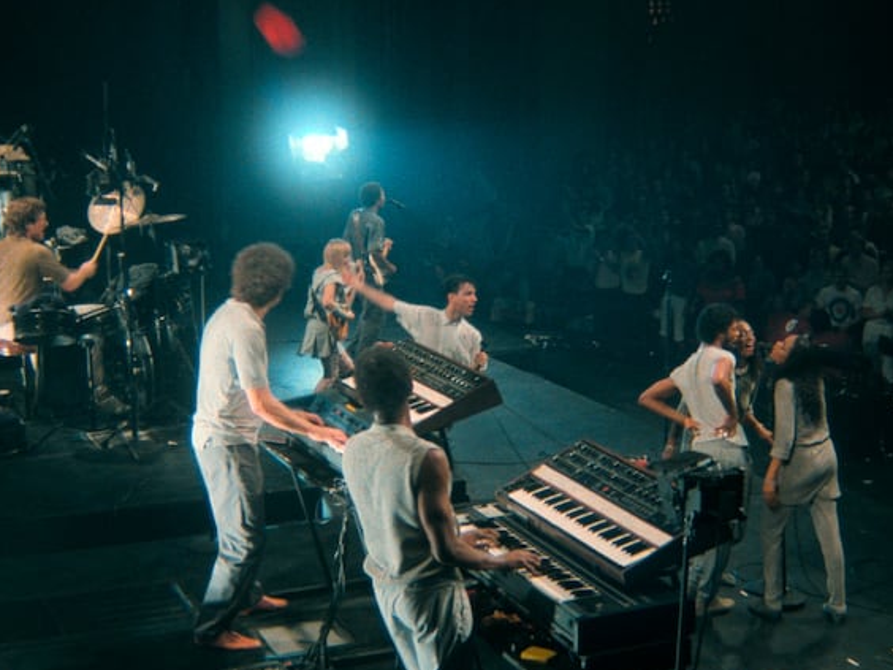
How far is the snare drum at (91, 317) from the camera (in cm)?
850.0
